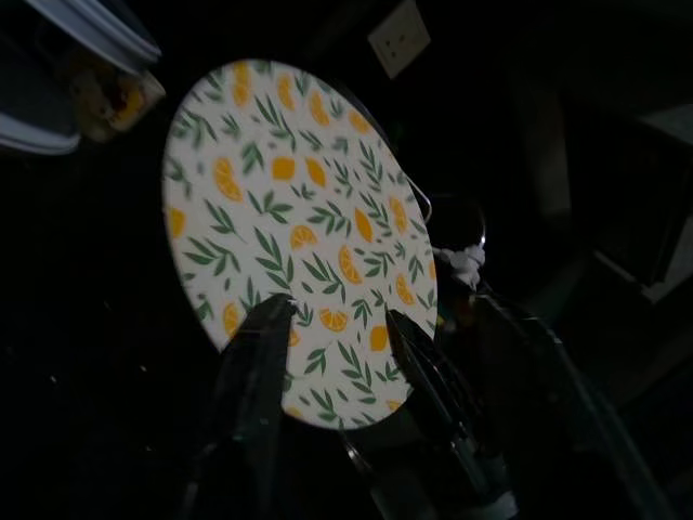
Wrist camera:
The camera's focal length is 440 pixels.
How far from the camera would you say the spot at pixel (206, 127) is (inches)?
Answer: 7.9 inches or so.
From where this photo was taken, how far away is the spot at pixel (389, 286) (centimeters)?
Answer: Roughly 28.1 centimeters from the viewpoint.
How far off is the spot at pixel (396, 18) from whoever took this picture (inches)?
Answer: It's 23.6 inches away.
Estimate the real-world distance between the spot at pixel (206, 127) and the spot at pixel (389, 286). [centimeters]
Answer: Close to 14.4 centimeters.
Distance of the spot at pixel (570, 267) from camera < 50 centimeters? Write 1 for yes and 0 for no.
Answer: 0
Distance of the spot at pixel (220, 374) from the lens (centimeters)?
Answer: 8.0 centimeters from the camera.
